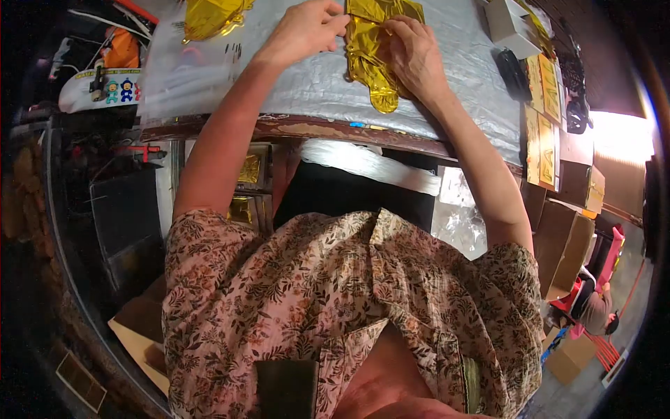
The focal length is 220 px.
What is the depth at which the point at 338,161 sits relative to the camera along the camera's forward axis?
1.510ft

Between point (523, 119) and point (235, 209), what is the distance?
0.96m

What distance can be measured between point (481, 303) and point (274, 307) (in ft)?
0.83

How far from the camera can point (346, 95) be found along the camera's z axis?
278 mm

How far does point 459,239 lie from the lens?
112.4cm

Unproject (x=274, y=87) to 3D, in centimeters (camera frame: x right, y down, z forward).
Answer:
(-8.1, -17.7, 27.1)

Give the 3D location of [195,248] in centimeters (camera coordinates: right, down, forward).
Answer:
(-14.2, 4.2, 19.2)

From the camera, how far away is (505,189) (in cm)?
22.8

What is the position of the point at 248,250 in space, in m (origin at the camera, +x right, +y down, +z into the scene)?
(-0.111, 0.056, 0.272)

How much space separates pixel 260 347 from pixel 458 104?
36.5cm

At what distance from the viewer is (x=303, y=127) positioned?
27.4 centimetres

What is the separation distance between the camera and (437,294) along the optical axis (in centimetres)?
22.0

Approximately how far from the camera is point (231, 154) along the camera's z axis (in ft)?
0.74

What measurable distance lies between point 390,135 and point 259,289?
0.833ft

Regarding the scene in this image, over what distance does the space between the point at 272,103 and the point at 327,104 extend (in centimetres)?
7.9

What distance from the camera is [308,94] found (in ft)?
0.90

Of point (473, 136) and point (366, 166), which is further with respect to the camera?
point (366, 166)

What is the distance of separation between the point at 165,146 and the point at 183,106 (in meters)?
0.87

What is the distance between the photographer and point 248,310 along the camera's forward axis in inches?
7.06
